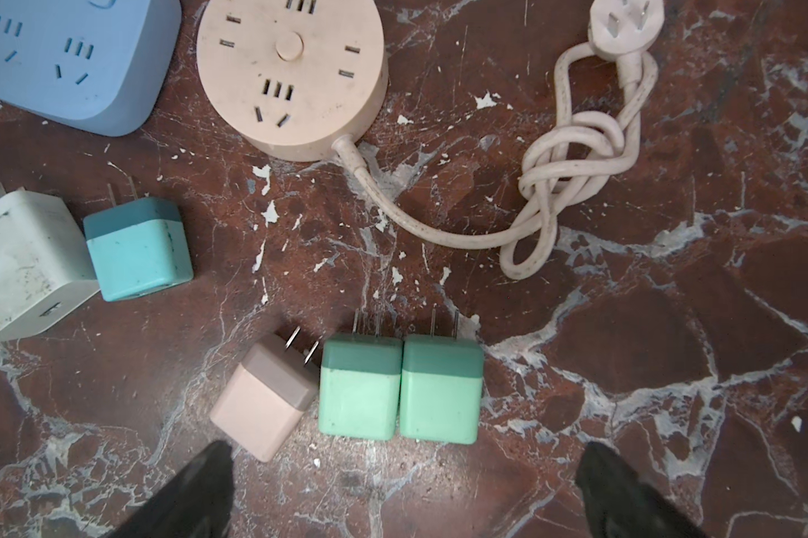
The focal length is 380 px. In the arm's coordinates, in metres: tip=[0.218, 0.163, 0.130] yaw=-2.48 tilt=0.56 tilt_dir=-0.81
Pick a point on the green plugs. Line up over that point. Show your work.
Green plugs: at (399, 399)
Spot straight below the gripper: (409, 367)
Gap right in the image ≈ -0.006 m
Gap up in the image ≈ -0.017 m
Image right, in the arm's axes = (cos(yaw), sin(yaw)) = (cos(-2.48), sin(-2.48)) = (-0.789, -0.614)
Image up, in the arm's axes = (-sin(yaw), cos(yaw)) = (0.614, -0.789)
Move = gap right · image right + gap up · image up = -0.006 · (-0.789, -0.614) + (-0.017) · (0.614, -0.789) = (-0.006, 0.017) m
Target = tip + move = (0.218, 0.163) + (-0.006, 0.017) = (0.212, 0.180) m
Distance to move = √((-0.006)² + 0.017²) = 0.018 m
Lined up before the move (within 0.02 m)? 0.018 < 0.02, so yes
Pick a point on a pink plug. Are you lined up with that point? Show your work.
Pink plug: at (265, 404)
Spot straight below the gripper: (409, 367)
Gap right in the image ≈ -0.073 m
Gap up in the image ≈ -0.018 m
Image right, in the arm's axes = (cos(yaw), sin(yaw)) = (cos(-2.48), sin(-2.48)) = (-0.789, -0.614)
Image up, in the arm's axes = (-sin(yaw), cos(yaw)) = (0.614, -0.789)
Move = gap right · image right + gap up · image up = -0.073 · (-0.789, -0.614) + (-0.018) · (0.614, -0.789) = (0.047, 0.059) m
Target = tip + move = (0.218, 0.163) + (0.047, 0.059) = (0.265, 0.222) m
Distance to move = √(0.047² + 0.059²) = 0.075 m
Lined up (within 0.02 m)? 0.075 ≥ 0.02, so no
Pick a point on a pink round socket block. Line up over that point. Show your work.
Pink round socket block: at (289, 42)
Spot straight below the gripper: (409, 367)
Gap right in the image ≈ -0.063 m
Gap up in the image ≈ 0.159 m
Image right, in the arm's axes = (cos(yaw), sin(yaw)) = (cos(-2.48), sin(-2.48)) = (-0.789, -0.614)
Image up, in the arm's axes = (-sin(yaw), cos(yaw)) = (0.614, -0.789)
Move = gap right · image right + gap up · image up = -0.063 · (-0.789, -0.614) + 0.159 · (0.614, -0.789) = (0.147, -0.087) m
Target = tip + move = (0.218, 0.163) + (0.147, -0.087) = (0.365, 0.076) m
Distance to move = √(0.147² + (-0.087)²) = 0.171 m
Lined up before the move (within 0.02 m)? 0.171 ≥ 0.02, so no
